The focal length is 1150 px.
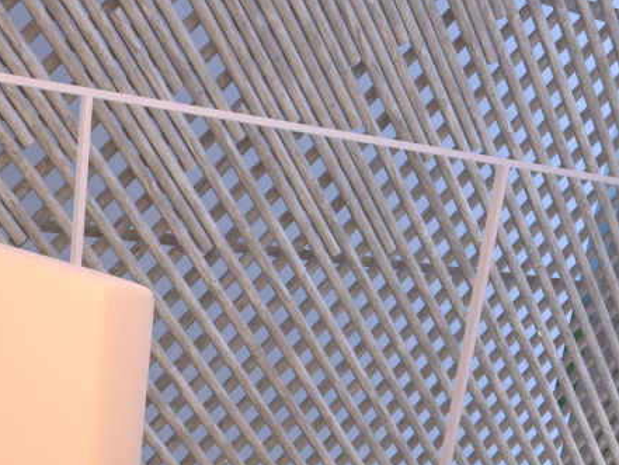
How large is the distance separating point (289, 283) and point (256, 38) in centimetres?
63

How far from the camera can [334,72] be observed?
3458 millimetres

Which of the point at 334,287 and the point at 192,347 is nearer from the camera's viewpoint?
the point at 192,347

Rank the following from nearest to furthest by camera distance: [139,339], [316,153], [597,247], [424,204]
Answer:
[139,339] < [316,153] < [597,247] < [424,204]

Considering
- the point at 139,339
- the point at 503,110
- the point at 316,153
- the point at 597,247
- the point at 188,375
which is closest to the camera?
the point at 139,339

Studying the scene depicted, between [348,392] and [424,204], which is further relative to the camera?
[424,204]

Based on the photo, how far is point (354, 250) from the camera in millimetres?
3556

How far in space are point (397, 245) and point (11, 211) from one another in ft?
3.91

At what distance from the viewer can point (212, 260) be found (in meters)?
3.35

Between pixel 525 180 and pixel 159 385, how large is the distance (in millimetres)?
1339

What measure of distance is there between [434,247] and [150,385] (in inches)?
39.5

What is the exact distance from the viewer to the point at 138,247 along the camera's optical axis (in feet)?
10.6

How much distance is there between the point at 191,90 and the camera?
3222 mm

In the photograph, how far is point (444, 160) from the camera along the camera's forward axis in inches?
146

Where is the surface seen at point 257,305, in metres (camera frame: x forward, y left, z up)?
(3.38, 0.14, -0.19)

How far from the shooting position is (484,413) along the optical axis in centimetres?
392

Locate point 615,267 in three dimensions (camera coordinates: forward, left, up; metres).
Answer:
(4.43, -1.07, -0.14)

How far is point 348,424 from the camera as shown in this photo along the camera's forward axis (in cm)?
368

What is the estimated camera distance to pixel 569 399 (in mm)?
4149

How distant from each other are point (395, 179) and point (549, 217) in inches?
27.3

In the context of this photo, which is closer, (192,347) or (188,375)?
(192,347)

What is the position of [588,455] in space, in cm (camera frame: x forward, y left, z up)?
(433, -103, -78)

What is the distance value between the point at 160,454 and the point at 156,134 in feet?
2.64
